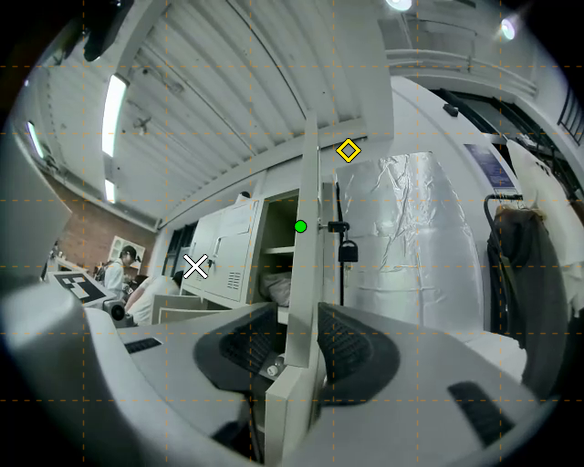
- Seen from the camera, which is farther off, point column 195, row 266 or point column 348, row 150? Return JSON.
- {"answer": "point column 348, row 150"}
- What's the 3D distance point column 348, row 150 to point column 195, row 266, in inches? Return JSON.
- {"answer_in": 57.9}
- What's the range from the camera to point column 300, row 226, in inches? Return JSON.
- {"answer_in": 5.5}
